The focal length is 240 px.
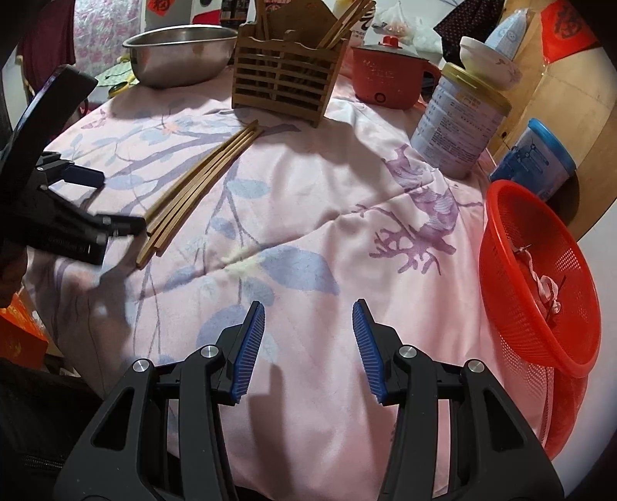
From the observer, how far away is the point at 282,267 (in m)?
0.176

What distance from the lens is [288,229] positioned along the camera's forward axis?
0.648 feet

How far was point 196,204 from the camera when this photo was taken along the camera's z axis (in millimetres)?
194

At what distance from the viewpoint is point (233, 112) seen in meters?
0.299

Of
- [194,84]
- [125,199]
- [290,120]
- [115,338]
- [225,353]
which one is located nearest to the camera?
[225,353]

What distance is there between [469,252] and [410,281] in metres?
0.095

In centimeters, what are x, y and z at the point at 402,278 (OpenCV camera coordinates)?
(8.0, 2.7, 19.2)

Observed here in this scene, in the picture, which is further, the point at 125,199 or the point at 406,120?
the point at 406,120

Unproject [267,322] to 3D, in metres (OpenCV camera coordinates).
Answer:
(-0.027, 0.050, 0.150)

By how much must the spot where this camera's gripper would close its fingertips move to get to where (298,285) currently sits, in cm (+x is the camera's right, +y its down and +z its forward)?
(-0.9, -0.8, 4.1)

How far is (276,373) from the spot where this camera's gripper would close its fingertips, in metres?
0.046

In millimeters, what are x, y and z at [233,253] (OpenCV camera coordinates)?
(-58, 5, 174)

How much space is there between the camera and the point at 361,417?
11.5 cm

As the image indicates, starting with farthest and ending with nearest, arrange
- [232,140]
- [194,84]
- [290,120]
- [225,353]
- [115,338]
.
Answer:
1. [194,84]
2. [290,120]
3. [232,140]
4. [115,338]
5. [225,353]

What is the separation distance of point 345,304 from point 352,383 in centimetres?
5.9

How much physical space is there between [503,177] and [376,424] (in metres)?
0.452

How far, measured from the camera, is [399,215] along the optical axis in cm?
24.0

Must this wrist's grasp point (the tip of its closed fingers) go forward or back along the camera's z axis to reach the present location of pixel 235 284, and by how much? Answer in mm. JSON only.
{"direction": "forward", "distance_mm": 31}

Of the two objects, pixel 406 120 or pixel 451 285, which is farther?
pixel 406 120

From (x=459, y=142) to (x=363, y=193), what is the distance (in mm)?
206

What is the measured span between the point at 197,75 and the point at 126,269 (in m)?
0.413

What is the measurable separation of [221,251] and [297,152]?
156mm

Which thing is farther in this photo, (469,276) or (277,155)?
(277,155)

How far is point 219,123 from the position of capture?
0.907ft

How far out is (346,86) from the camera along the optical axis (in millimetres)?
470

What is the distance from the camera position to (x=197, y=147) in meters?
0.241

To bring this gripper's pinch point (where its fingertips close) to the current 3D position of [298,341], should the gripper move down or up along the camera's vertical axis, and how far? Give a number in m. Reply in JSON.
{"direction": "down", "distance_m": 0.025}
